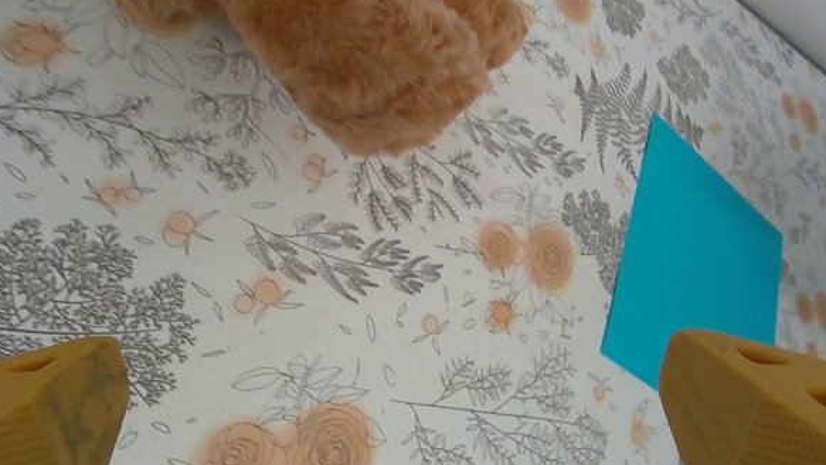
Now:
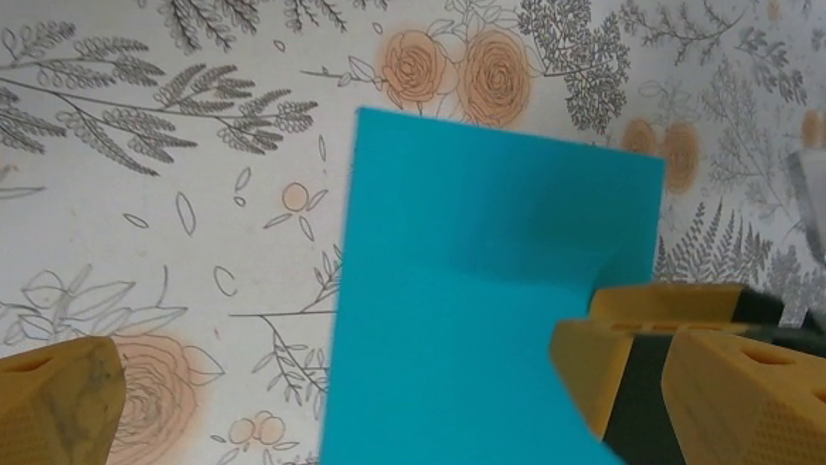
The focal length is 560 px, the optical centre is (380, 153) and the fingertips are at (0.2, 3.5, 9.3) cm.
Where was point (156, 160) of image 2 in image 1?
[358, 294]
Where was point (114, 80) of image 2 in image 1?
[340, 245]
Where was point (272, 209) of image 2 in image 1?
[417, 330]
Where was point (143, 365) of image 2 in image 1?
[342, 425]
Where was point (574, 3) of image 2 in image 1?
[598, 206]
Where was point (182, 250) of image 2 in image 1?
[367, 351]
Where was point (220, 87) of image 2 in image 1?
[392, 252]
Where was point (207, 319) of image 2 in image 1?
[378, 400]
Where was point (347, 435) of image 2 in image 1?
out of view
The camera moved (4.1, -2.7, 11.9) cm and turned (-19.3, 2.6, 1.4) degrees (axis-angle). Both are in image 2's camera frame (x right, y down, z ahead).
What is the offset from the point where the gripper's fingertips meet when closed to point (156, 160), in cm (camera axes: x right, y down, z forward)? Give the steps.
Match in image 1: (358, 294)
Lens distortion: small
Corrected for the turn = (358, 294) rotated by (19.3, -2.6, -1.4) degrees = (334, 103)
Shift in x = 334 - 156 = 178 px
Pixels from centre = 334 - 380 = -46 px
Depth = (focal length * move right - pixels from centre * move ahead) / shift = (560 * 4.1 - (-46) * 11.9) / 178 = (2296 - (-547.4)) / 178 = 2843.4 / 178 = 16.0 cm
Right of the camera = (x - centre x) * depth / focal length = (156 - 380) * 16.0 / 560 = -6.4 cm
Down from the camera = (y - centre y) * depth / focal length = (160 - 153) * 16.0 / 560 = 0.2 cm
From the fingertips = (right, down, depth) - fingertips = (-6.4, 0.2, 16.0) - (0.2, 3.5, 9.3) = (-6.6, -3.3, 6.7) cm
Between the fingers? no
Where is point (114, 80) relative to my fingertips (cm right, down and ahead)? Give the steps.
Match in image 1: (340, 245)
Lens distortion: small
Corrected for the turn = (340, 245) rotated by (19.3, -2.6, -1.4) degrees = (314, 56)
Shift in x = 314 - 114 = 200 px
Pixels from centre = 314 - 380 = -66 px
Depth = (focal length * move right - pixels from centre * move ahead) / shift = (560 * 4.1 - (-66) * 11.9) / 200 = (2296 - (-785.4)) / 200 = 3081.4 / 200 = 15.4 cm
Right of the camera = (x - centre x) * depth / focal length = (114 - 380) * 15.4 / 560 = -7.3 cm
Down from the camera = (y - centre y) * depth / focal length = (80 - 153) * 15.4 / 560 = -2.0 cm
From the fingertips = (right, down, depth) - fingertips = (-7.3, -2.0, 15.4) - (0.2, 3.5, 9.3) = (-7.5, -5.5, 6.1) cm
Between the fingers? no
